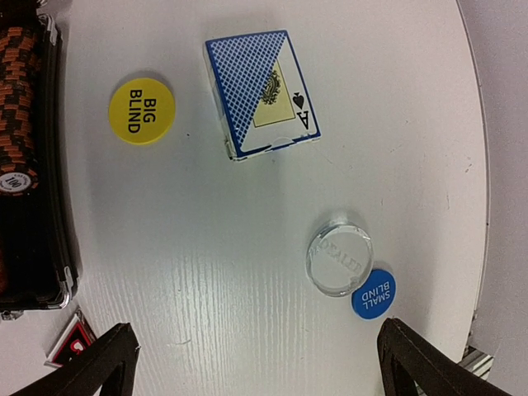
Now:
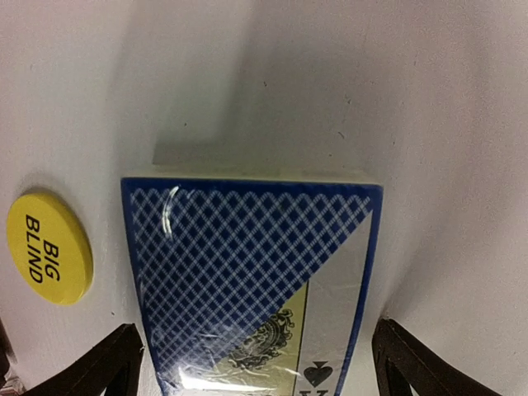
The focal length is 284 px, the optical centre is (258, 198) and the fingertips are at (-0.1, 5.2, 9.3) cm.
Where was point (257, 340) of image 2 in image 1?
[269, 86]
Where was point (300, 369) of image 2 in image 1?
[291, 99]
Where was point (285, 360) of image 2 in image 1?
[283, 95]
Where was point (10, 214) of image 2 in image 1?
[113, 98]
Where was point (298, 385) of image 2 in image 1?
[294, 109]
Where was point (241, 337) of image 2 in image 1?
[263, 86]
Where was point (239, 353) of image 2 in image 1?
[265, 95]
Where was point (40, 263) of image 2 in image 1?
[139, 116]
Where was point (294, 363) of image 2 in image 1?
[287, 96]
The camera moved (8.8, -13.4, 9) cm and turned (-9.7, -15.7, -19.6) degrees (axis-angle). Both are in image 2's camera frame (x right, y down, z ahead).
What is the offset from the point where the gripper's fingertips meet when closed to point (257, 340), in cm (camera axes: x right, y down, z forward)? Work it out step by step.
Match in image 1: (269, 86)
Lens distortion: too large to triangulate
Depth ≈ 7.3 cm
Right of the camera ≈ 0.0 cm
Down from the camera ≈ 4.0 cm
From the fingertips = (right, down, depth) - fingertips = (0.0, 4.0, 7.3) - (-0.1, 5.2, 9.3) = (0.1, -1.2, -2.0) cm
Between the fingers? no
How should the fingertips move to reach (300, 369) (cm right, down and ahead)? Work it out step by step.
Match in image 1: (291, 99)
Lens distortion: too large to triangulate
Depth ≈ 7.5 cm
Right of the camera ≈ 1.3 cm
Down from the camera ≈ 5.2 cm
From the fingertips = (right, down, depth) - fingertips = (1.3, 5.2, 7.5) - (-0.1, 5.2, 9.3) = (1.4, 0.0, -1.8) cm
Between the fingers? yes
